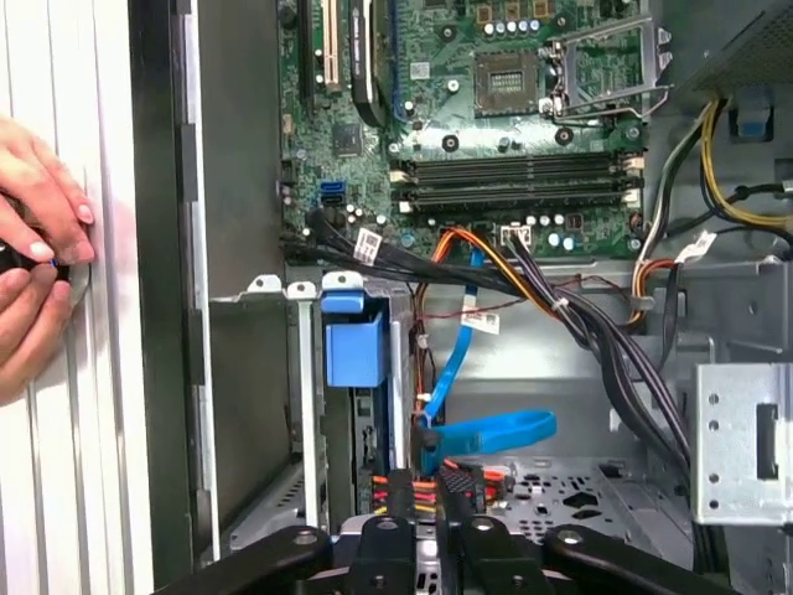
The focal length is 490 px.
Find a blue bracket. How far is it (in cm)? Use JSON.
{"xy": [493, 434], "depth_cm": 17.7}
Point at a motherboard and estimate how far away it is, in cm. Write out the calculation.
Location: (425, 127)
Edge pixels: (281, 129), (644, 129)
Span in pixels = 644 - 281 = 363 px
Actual span ≈ 24.4 cm
Distance from the camera = focal length * actual span / span in pixels = 490 * 24.4 / 363 = 32.9 cm
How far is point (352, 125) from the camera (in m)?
0.342
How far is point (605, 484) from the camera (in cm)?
30.8
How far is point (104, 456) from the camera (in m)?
0.400
